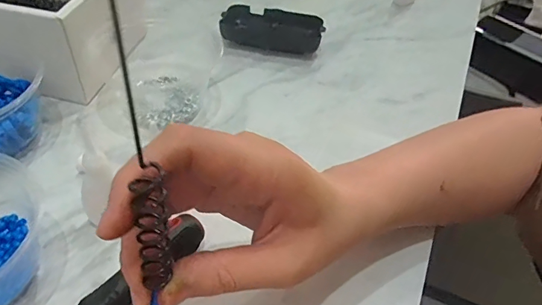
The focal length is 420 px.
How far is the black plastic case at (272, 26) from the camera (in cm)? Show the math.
Edges: (219, 21), (322, 36)
Physical size ≈ 11.6 cm
Size in the image = √((322 - 219)² + (36 - 21)²) = 104 px
Depth = focal length · physical size / size in the image = 420 · 11.6 / 104 = 46.8 cm
